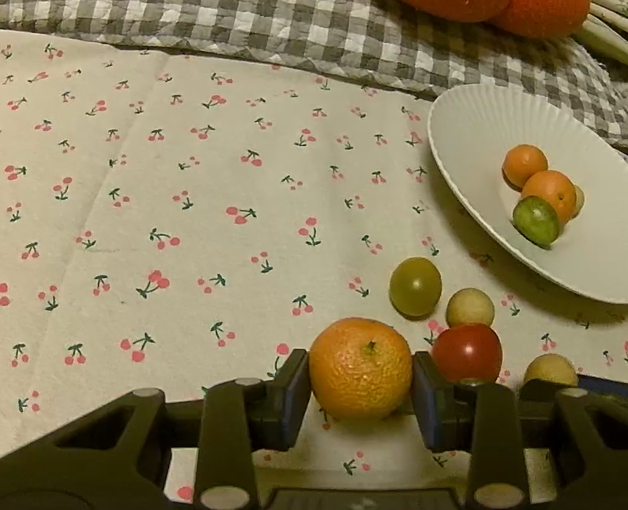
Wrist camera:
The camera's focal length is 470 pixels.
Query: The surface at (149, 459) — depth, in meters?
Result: around 0.077 m
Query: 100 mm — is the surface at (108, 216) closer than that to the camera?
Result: no
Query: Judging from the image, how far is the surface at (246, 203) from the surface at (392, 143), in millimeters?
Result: around 124 mm
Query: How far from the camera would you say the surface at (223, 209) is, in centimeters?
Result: around 26.7 cm
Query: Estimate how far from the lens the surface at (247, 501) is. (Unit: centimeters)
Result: around 6.2 cm
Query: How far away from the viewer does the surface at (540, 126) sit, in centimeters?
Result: around 35.8 cm
